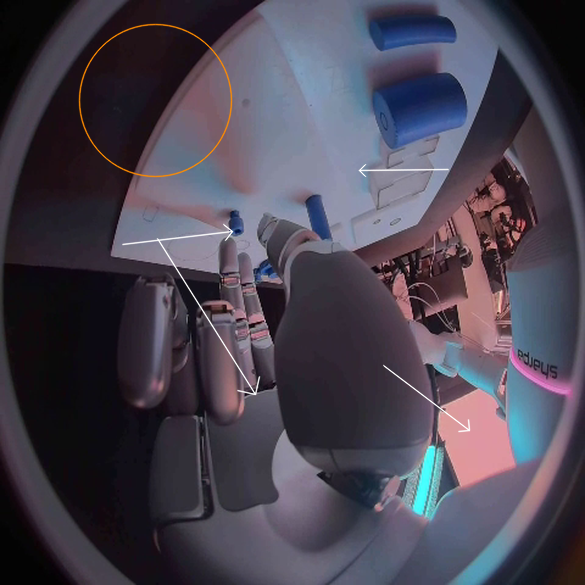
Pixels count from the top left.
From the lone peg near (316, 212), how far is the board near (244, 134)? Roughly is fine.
Roughly 3 inches
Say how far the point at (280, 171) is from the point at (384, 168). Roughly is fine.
Roughly 4 inches
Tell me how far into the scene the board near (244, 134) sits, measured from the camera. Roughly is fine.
Roughly 3 inches
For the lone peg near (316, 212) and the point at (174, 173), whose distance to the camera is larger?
The lone peg near (316, 212)
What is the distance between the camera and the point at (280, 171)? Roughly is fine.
Roughly 5 inches
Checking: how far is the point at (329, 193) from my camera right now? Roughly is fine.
Roughly 6 inches
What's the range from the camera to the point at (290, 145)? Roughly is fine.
Roughly 4 inches
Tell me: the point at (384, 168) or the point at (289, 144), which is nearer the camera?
The point at (289, 144)
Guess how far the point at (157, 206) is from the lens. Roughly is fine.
Roughly 4 inches
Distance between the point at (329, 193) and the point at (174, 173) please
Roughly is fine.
Roughly 6 inches
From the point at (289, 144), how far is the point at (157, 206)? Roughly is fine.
Roughly 5 inches
